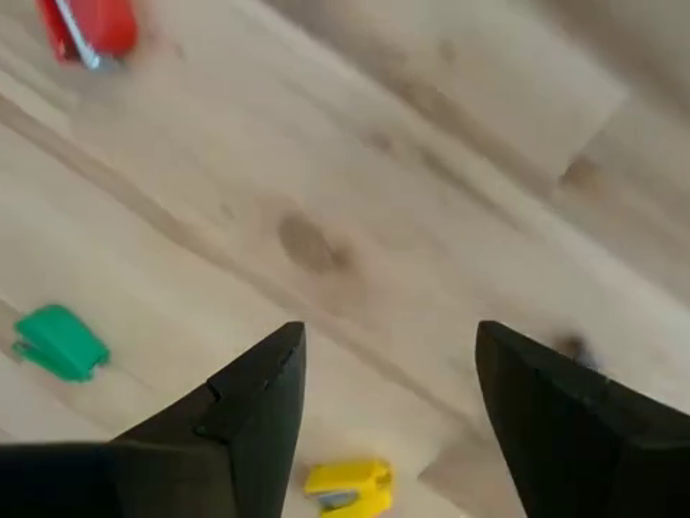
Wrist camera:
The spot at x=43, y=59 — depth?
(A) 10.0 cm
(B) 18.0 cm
(B)
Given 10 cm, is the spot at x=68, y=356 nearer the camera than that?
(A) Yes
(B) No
(B)
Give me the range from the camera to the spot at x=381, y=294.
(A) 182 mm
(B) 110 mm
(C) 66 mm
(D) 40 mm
(A)
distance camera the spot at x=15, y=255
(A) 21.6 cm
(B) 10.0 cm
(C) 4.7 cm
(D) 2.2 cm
(A)
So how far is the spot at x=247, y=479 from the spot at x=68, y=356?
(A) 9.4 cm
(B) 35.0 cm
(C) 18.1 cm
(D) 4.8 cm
(C)
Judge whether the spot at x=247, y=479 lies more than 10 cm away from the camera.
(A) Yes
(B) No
(B)
